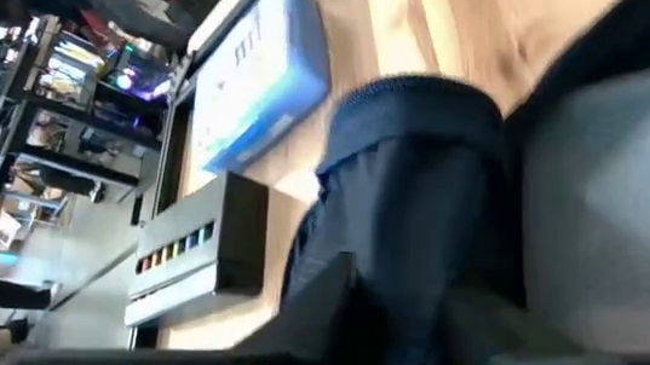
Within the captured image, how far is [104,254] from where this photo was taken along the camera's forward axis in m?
3.324

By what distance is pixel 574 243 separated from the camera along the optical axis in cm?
12.7

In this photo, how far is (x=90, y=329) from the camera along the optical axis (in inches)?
118.58

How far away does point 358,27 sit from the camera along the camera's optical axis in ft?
1.047

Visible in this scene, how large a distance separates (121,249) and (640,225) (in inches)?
134.60

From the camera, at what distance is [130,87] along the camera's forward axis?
302.1cm

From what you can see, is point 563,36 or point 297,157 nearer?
point 563,36

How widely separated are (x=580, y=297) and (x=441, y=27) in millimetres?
190

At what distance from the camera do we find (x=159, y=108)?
313.3 centimetres

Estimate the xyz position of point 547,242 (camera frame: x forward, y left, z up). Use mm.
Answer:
(134, -80, -21)

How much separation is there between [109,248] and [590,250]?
3.704 m

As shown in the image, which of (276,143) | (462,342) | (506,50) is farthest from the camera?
(276,143)

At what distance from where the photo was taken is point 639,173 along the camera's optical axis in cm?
11.7

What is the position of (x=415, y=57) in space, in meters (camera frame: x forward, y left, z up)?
(0.260, -0.061, 0.083)

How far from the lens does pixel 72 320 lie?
11.108 ft

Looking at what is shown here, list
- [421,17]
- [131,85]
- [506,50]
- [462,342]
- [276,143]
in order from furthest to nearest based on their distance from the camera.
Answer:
[131,85] → [276,143] → [421,17] → [506,50] → [462,342]

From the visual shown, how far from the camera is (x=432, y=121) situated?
0.323ft

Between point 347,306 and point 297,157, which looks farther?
point 297,157

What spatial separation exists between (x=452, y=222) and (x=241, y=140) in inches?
10.69

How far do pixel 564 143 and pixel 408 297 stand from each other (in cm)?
10.1

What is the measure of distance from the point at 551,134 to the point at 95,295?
3717mm

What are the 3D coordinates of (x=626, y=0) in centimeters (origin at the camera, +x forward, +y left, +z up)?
(12.6, -10.1, 6.1)

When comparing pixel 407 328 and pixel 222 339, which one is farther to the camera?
pixel 222 339
